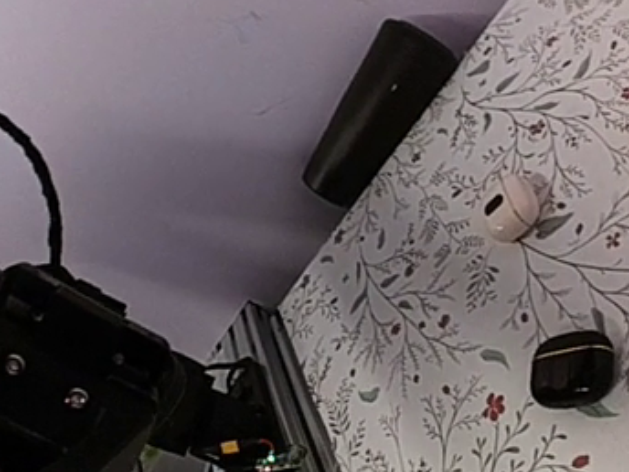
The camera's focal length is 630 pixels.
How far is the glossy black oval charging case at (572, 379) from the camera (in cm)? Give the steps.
Physical size ≈ 4.2 cm
Edge pixels: (572, 333), (572, 407)
Apparent size = 407 - 333 = 74 px
Depth = focal length * physical size / apparent size = 630 * 4.2 / 74 = 35.8 cm
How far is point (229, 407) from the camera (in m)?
0.548
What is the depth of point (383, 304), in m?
0.554
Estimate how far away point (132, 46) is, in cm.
63.0
